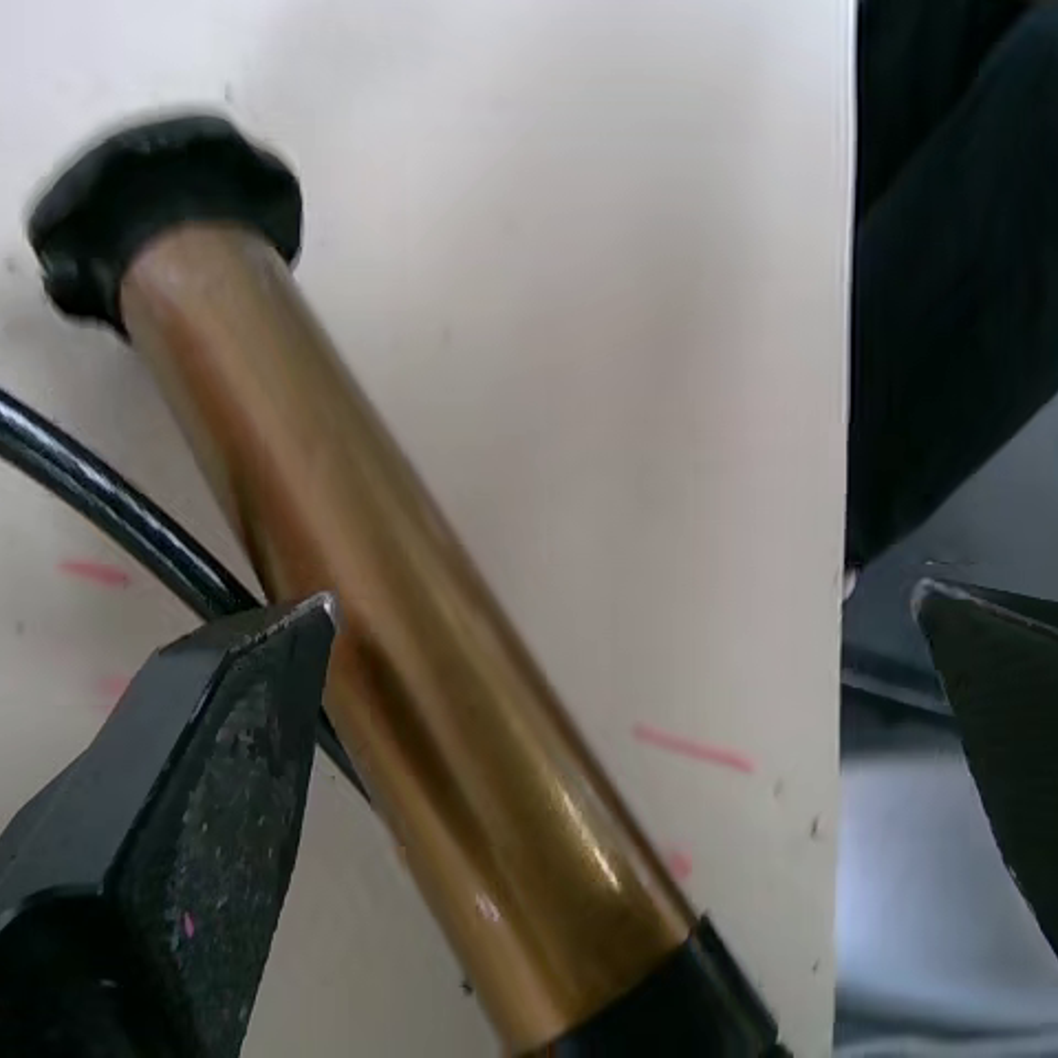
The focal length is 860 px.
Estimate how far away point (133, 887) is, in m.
0.056
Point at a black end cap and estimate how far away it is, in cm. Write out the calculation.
Location: (153, 177)
Opposite edges: (40, 266), (282, 164)
Size in the image = √((282 − 40)² + (266 − 164)²) = 263 px
Real size ≈ 4.3 cm
Depth = focal length × real size ÷ size in the image = 860 × 4.3 ÷ 263 = 14.1 cm
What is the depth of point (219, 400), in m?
0.121
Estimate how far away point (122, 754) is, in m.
0.063
